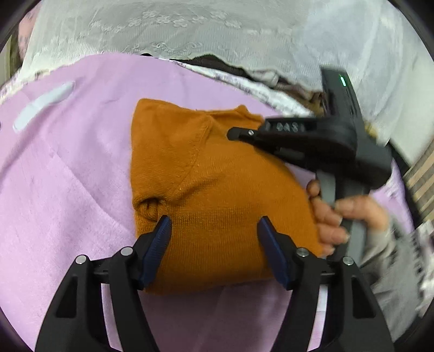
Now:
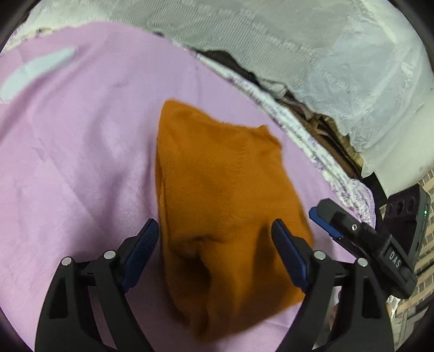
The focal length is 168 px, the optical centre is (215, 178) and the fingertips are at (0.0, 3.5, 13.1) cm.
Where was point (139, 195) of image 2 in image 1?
[126, 174]
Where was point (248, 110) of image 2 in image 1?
[236, 99]
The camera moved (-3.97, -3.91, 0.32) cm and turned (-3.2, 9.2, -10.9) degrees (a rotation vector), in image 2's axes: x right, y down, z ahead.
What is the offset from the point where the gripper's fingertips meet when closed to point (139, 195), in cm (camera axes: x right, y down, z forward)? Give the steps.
Match in image 1: (126, 174)
Lens distortion: too large to triangulate
Depth by eye ≈ 11.4 cm
Right of the camera ≈ -5.7 cm
Down from the camera ≈ 1.3 cm
From the fingertips = (right, down, depth) − fingertips = (-5.7, 1.3, 11.4) − (0.0, 3.5, 13.1) = (-5.7, -2.2, -1.7) cm
Is that point where the fingertips would close? no
